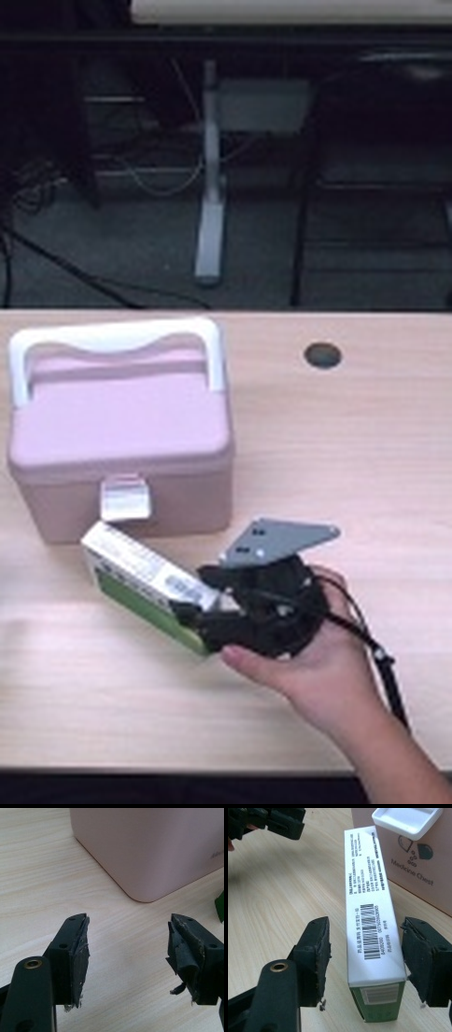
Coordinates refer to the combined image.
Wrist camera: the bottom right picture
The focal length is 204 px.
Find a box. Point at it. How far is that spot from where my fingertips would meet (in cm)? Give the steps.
Where the fingertips would meet: at (365, 931), depth ~ 11.2 cm
Box: at (369, 901), depth ~ 12.6 cm
Forward = object depth - fingertip depth = 12.6 - 11.2 = 1.4 cm
Right of the fingertips ~ 0.4 cm
Down from the fingertips ~ -1.8 cm
Total distance = sqrt(forward**2 + right**2 + down**2) = sqrt(1.4**2 + 0.4**2 + (-1.8)**2) = 2.3 cm
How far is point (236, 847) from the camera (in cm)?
37.2
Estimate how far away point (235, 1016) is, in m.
0.064
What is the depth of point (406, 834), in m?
0.147
